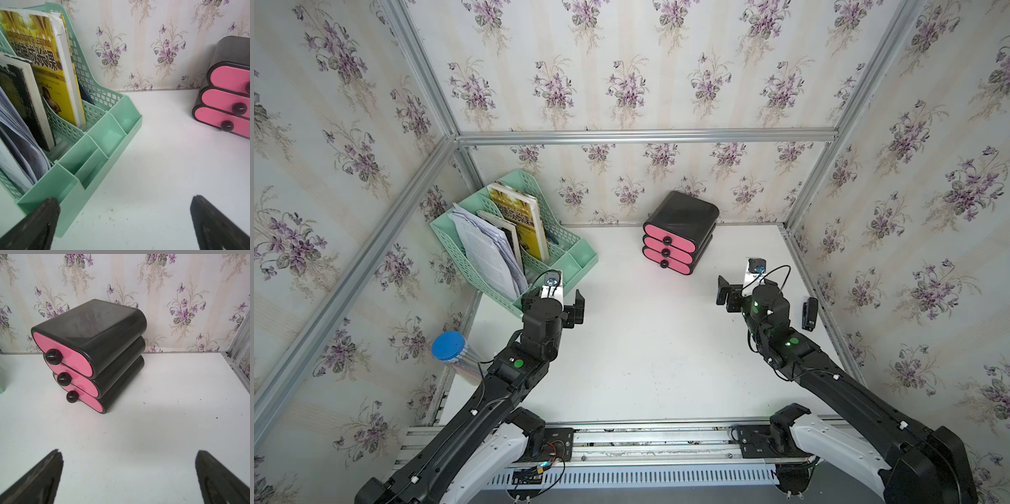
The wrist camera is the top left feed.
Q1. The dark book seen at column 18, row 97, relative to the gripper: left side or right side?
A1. Left, judging by the image.

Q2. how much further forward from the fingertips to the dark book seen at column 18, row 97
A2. It's 9.3 inches.

